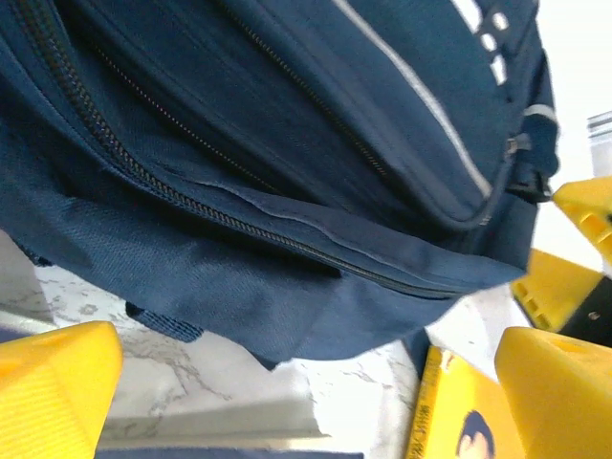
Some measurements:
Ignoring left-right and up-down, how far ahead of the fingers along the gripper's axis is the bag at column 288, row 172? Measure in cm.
5.6 cm along the approach axis.

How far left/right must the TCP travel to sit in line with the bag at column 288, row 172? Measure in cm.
It's 0.8 cm left.

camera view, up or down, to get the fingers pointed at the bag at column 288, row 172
Looks like up.

